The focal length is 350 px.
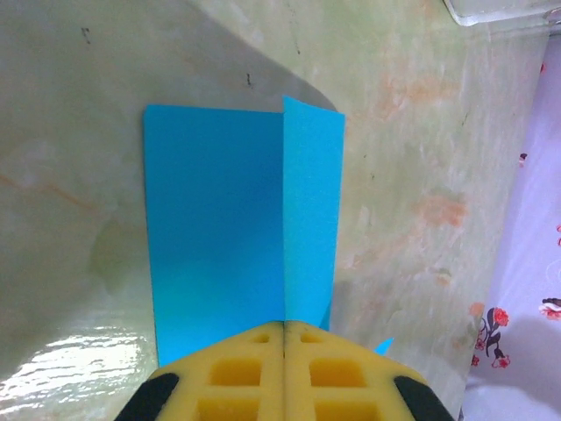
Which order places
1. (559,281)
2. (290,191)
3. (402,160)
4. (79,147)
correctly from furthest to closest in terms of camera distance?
1. (559,281)
2. (402,160)
3. (290,191)
4. (79,147)

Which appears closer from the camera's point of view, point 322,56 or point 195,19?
point 195,19

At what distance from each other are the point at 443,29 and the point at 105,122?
0.251m

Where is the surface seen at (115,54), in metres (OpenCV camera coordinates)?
(-0.042, -0.040, 0.087)

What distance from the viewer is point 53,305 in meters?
0.086

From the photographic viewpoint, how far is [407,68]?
21.2 cm

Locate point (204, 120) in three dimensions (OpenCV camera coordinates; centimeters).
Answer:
(-2.4, -2.8, 10.7)

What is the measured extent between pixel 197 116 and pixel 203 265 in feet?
0.159

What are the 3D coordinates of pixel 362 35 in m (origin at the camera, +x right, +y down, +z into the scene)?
(0.040, -0.086, 0.169)

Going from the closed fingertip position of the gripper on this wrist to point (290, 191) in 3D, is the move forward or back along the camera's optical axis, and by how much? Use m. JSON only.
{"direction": "forward", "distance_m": 0.039}

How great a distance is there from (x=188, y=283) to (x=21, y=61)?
7.4cm

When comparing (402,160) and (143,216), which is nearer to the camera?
(143,216)

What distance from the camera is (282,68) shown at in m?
0.132

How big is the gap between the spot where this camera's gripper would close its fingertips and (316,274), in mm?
71

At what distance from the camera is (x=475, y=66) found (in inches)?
12.47

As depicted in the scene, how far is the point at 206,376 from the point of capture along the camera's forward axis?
0.065 m

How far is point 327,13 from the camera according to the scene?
0.480ft

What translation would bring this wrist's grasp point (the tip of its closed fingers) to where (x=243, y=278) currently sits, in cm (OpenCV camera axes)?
(-1.5, -0.5, 3.1)

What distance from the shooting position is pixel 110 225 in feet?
0.307

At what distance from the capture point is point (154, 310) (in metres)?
0.108

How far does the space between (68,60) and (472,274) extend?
50.9 centimetres

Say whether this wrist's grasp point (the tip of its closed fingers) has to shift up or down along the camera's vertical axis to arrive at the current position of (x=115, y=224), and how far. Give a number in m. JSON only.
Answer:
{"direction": "up", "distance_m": 0.026}

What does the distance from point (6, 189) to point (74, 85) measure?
0.093 ft

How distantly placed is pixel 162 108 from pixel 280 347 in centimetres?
7.2

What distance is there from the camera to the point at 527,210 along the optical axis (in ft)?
2.027

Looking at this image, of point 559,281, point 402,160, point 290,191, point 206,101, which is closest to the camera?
point 206,101

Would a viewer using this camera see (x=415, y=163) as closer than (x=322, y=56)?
No
